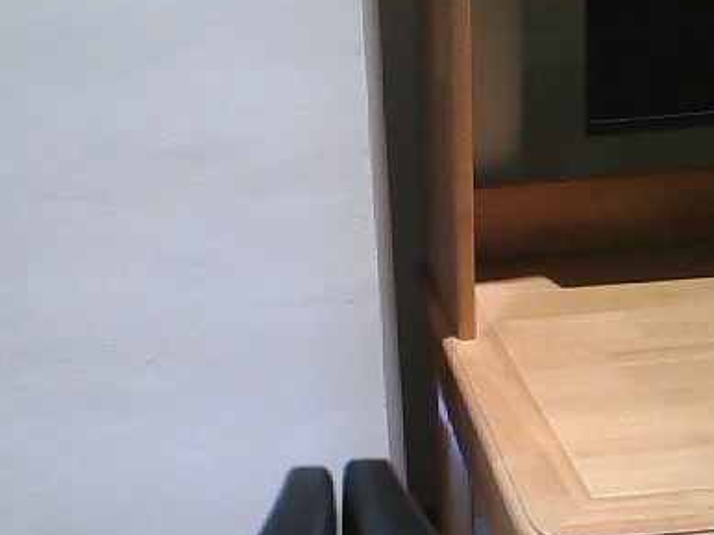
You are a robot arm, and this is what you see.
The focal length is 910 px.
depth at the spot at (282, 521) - 10 centimeters
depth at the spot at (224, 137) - 73 centimeters
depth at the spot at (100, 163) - 73 centimeters
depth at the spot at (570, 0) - 97 centimeters
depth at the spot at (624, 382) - 68 centimeters
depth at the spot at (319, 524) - 10 centimeters
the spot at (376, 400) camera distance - 80 centimeters
